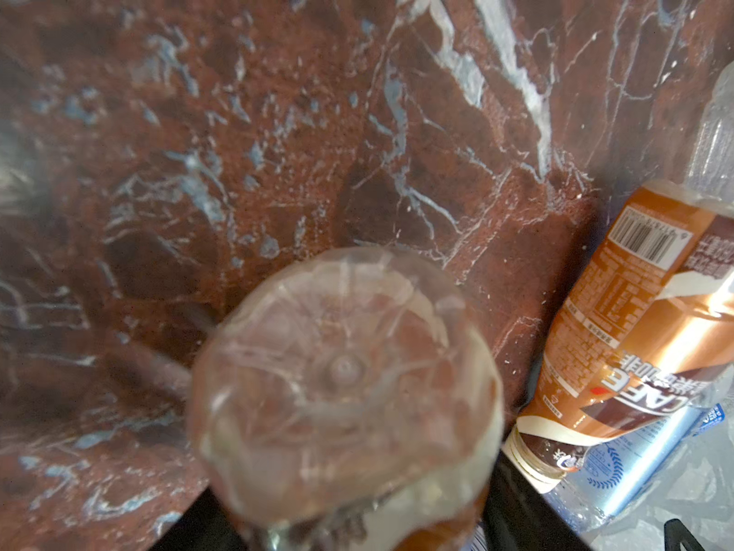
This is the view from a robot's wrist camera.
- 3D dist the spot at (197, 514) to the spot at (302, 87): 0.091 m.
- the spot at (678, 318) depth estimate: 0.112 m.
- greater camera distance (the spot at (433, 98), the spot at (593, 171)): The spot at (593, 171).
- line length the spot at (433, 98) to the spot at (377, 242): 0.042 m.
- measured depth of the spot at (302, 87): 0.073 m.
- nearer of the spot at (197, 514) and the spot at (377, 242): The spot at (197, 514).
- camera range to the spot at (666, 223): 0.110 m.
